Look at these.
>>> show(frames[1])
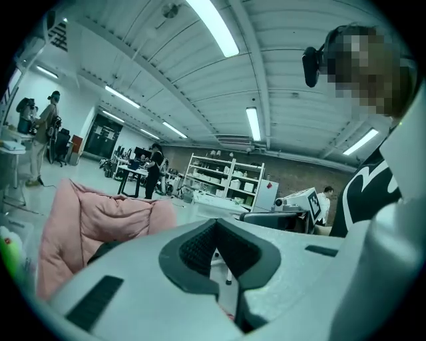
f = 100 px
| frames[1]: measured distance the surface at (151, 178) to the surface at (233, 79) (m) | 2.7 |
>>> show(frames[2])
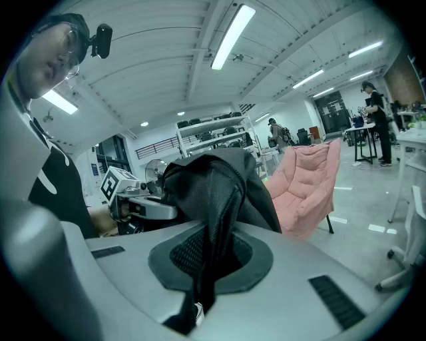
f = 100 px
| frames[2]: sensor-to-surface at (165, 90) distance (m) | 1.9 |
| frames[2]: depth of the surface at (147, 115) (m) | 2.5 |
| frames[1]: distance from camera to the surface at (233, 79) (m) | 1.5 |
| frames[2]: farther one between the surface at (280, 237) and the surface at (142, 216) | surface at (142, 216) |
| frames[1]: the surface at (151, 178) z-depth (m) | 2.1 |
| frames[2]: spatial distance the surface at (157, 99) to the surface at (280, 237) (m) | 3.1 |
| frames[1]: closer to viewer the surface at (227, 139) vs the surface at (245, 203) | surface at (245, 203) |
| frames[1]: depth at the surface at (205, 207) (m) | 1.3 |
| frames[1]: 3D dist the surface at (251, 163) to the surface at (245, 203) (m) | 1.3 |
